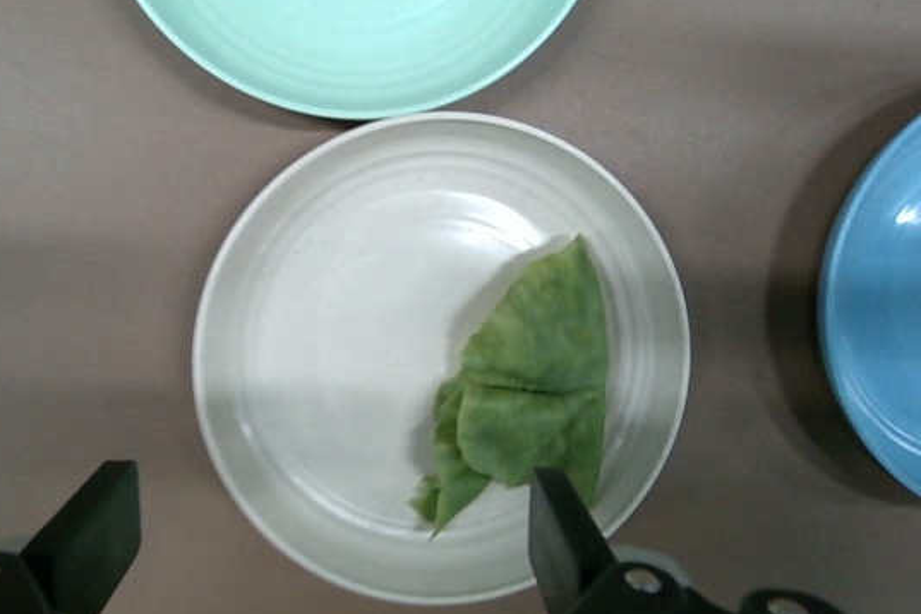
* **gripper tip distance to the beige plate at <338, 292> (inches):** 4.9
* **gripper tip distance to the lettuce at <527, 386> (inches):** 4.9
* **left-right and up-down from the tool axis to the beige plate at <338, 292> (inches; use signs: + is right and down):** [-0.2, -1.3]
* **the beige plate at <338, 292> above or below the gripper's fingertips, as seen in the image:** above
